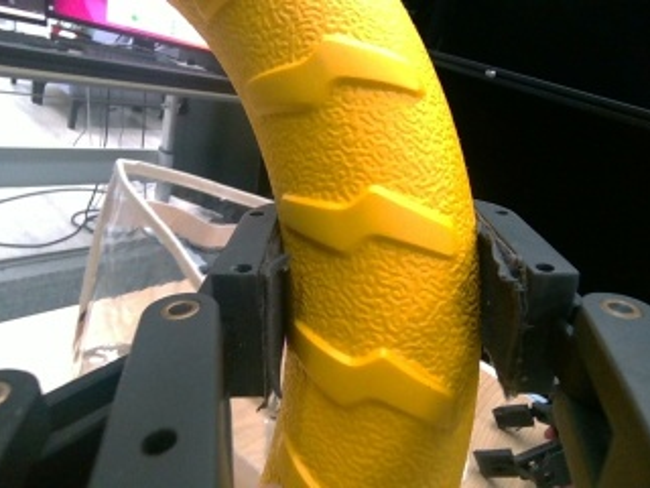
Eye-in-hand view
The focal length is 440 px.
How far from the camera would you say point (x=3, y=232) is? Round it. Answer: approximately 172 cm
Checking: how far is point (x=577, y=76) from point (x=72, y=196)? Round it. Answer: approximately 211 cm
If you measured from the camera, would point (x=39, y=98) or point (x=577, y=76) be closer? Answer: point (x=577, y=76)
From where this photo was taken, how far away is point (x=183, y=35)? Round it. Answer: approximately 167 cm
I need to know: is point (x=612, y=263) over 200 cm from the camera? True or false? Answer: false
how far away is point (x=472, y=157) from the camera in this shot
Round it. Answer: approximately 125 cm
